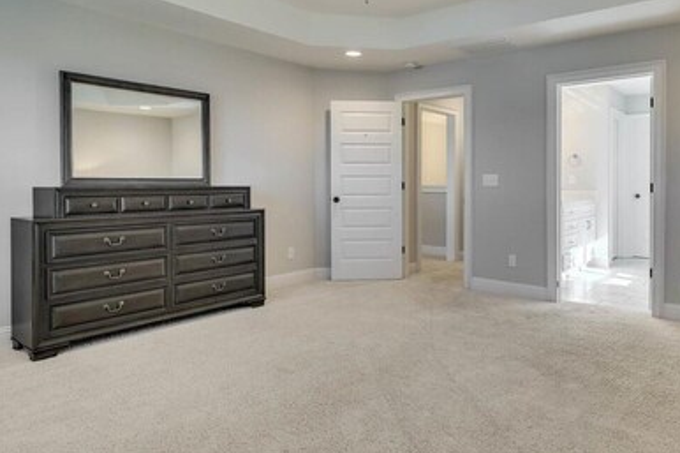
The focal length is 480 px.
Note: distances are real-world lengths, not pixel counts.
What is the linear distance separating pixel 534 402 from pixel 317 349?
149 centimetres

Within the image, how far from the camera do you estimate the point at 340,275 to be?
5.65 m

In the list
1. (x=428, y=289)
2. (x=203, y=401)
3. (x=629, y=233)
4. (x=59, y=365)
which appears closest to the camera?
(x=203, y=401)

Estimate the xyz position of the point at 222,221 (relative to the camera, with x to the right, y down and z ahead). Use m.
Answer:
(-0.95, -0.06, 4.30)

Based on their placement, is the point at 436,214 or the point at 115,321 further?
the point at 436,214

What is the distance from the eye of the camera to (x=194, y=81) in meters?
4.67

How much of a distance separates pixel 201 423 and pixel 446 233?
527 cm

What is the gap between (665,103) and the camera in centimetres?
354

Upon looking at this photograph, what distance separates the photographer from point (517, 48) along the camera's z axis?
4.40 metres

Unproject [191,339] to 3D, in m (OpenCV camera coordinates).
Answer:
(-1.02, 0.79, 3.73)

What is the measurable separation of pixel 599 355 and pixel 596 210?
161 inches

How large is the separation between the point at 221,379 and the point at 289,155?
3.08 m

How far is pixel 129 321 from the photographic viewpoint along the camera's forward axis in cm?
382

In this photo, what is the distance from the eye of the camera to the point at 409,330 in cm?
366

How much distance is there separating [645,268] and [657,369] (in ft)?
13.5

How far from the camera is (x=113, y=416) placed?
2556 mm

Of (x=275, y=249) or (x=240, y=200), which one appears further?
(x=275, y=249)

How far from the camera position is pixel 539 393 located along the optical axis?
2.45 meters

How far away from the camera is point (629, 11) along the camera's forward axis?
325cm

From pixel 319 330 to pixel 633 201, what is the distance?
228 inches

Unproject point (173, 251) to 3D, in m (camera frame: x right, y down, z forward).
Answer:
(-1.25, 0.18, 4.03)

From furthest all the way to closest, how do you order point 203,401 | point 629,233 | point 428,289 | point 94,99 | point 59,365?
point 629,233, point 428,289, point 94,99, point 59,365, point 203,401

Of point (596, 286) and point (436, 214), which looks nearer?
point (596, 286)
